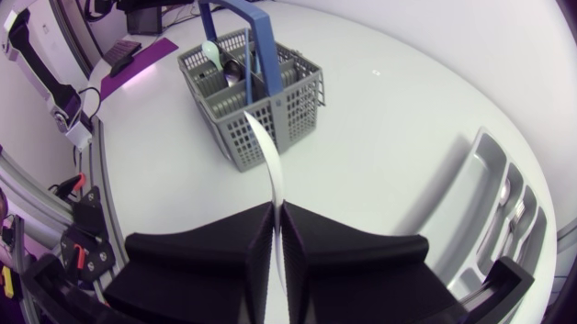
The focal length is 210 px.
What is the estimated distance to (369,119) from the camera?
35.0cm

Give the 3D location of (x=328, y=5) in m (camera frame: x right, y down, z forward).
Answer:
(0.167, -0.620, 0.648)

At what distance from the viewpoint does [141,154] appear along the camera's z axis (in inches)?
13.38

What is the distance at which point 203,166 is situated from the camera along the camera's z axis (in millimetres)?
317

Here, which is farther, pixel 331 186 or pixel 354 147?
pixel 354 147

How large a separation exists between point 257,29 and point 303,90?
105 millimetres

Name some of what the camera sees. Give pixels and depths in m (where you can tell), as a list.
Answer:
- thin white utensil [268,157]
- basket [269,111]: 0.235 m
- grey drawer organizer [495,180]

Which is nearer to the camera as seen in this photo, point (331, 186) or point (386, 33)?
point (331, 186)

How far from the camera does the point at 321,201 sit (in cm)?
27.7

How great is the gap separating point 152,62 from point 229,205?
0.619 metres

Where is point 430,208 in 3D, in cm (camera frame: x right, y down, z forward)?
(21.2, 7.2, 25.4)

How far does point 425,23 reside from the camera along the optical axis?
0.427 m

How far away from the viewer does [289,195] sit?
28.5cm

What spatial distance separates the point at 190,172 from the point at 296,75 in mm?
225

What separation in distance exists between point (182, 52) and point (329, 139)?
0.578 metres

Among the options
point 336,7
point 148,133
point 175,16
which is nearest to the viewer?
point 148,133

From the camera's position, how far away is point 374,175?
291 mm

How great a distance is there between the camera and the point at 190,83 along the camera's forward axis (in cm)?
25.1
